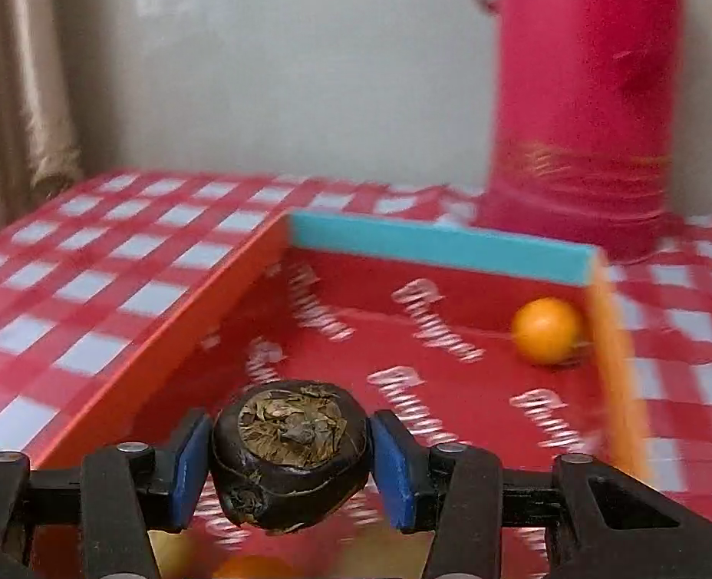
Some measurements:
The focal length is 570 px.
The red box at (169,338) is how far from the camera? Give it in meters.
0.206 m.
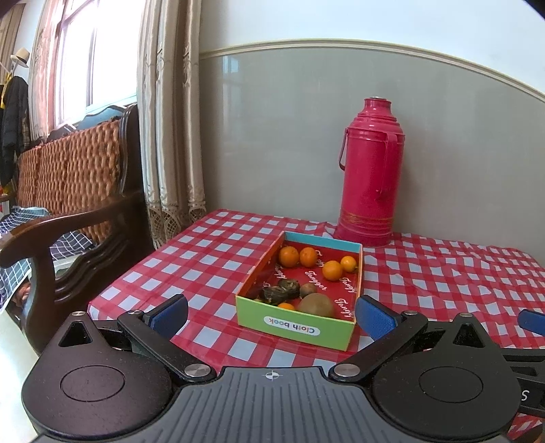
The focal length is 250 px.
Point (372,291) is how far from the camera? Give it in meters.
0.443 m.
